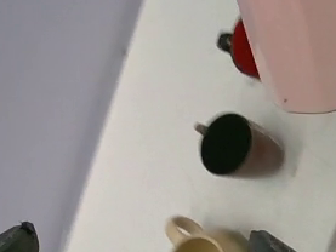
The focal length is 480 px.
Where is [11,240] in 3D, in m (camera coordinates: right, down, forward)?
(-0.042, 0.030, 0.124)

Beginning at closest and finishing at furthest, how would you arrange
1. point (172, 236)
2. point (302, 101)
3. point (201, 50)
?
1. point (302, 101)
2. point (172, 236)
3. point (201, 50)

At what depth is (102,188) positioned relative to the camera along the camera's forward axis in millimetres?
748

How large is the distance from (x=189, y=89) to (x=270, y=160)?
197 millimetres

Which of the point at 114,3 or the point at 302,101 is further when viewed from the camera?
the point at 114,3

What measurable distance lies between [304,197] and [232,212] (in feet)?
0.313

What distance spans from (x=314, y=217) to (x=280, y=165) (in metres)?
0.071

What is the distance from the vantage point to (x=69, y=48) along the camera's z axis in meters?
0.739

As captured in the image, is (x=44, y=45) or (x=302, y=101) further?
(x=44, y=45)

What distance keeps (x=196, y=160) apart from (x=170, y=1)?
10.20 inches

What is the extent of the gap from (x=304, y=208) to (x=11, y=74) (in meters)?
0.437

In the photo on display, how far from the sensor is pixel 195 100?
0.655 m

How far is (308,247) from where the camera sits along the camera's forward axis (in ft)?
1.617

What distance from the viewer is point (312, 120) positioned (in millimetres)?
528

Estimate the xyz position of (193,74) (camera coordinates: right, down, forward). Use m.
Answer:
(0.034, -0.069, 0.668)

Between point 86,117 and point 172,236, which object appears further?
point 86,117

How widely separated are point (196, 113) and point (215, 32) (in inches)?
4.40

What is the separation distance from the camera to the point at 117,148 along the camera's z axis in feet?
2.449

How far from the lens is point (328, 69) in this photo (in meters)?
0.197

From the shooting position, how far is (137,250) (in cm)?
66.1

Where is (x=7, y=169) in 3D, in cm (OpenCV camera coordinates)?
(-24.0, 6.4, 70.5)

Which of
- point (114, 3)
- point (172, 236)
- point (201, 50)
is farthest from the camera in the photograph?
point (114, 3)

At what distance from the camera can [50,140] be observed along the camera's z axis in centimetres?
74.7
